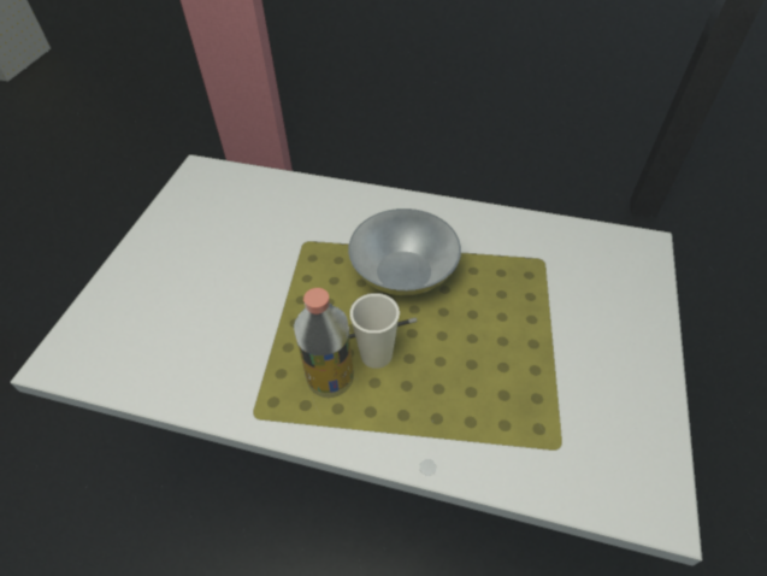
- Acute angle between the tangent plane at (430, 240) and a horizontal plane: 51°
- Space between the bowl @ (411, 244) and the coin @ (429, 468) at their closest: 25cm
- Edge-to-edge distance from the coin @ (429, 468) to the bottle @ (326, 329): 15cm
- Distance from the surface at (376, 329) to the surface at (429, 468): 21cm
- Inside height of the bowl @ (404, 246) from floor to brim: 6cm
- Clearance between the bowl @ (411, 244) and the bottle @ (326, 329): 11cm
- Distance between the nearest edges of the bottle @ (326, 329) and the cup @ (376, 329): 1cm
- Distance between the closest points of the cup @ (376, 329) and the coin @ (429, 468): 15cm
